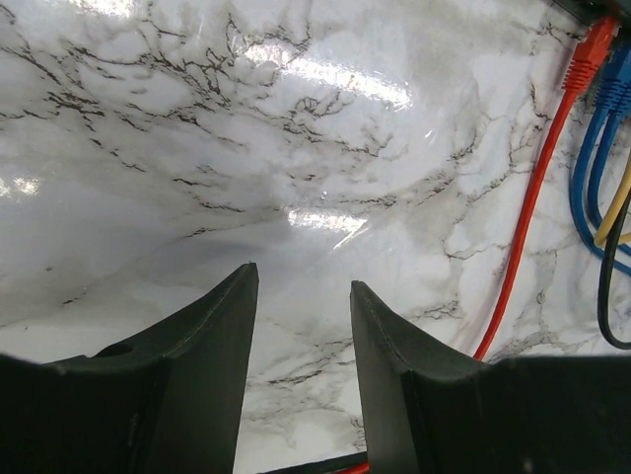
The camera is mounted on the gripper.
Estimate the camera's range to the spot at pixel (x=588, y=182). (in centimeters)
Close to 24.6 centimeters.
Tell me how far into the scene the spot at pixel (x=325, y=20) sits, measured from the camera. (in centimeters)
14.2 centimeters or so.
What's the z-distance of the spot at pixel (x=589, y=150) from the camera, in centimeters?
Roughly 22.3 centimeters from the viewpoint.
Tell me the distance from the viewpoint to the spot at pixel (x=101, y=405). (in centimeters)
I'd estimate 4.8 centimeters.
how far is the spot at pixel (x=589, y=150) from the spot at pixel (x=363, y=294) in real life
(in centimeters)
They're about 18.8 centimeters apart.
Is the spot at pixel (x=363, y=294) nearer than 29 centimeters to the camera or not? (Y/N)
Y.
